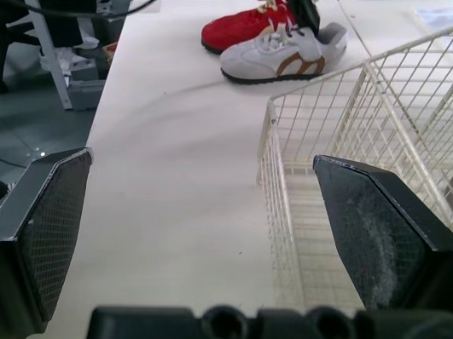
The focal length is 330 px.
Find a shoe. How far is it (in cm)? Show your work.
Position in the image: (287, 54)
Opposite edges: (220, 60), (345, 48)
Size in pixels = √((345 − 220)² + (60 − 48)²) = 126 px
True size ≈ 16.3 cm
Distance from the camera = focal length × true size / size in pixels = 330 × 16.3 / 126 = 42.7 cm
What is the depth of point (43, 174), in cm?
7.3
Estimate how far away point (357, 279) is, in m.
0.077
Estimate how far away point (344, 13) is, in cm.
55.2
